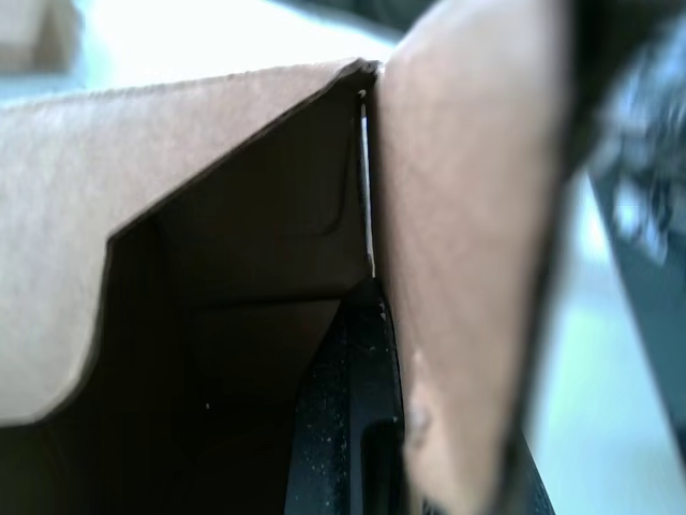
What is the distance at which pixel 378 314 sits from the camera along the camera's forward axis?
7.3cm

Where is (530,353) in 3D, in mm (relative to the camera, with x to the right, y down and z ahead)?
(21, 11, 49)

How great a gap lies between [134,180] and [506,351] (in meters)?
0.047

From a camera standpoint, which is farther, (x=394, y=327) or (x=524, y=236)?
(x=394, y=327)

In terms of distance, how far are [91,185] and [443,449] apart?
5.2 cm

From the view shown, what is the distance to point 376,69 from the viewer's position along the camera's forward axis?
6.8cm

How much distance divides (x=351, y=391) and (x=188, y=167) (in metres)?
0.037

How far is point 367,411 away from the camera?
0.059 m

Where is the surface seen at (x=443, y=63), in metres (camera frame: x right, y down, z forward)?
(0.013, -0.025, 0.056)

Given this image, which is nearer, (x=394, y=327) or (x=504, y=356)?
(x=504, y=356)

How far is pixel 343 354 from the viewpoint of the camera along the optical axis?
67 mm

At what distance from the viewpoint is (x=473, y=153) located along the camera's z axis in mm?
51

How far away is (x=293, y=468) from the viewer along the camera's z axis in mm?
53

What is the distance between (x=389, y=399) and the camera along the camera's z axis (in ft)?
0.196

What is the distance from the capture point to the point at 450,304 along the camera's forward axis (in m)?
0.053

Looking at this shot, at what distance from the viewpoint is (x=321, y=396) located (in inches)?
2.37

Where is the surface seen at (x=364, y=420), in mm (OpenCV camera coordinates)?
(3, 23, 58)

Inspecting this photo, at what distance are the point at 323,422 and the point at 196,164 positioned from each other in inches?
1.46

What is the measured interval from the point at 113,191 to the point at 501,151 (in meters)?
0.046
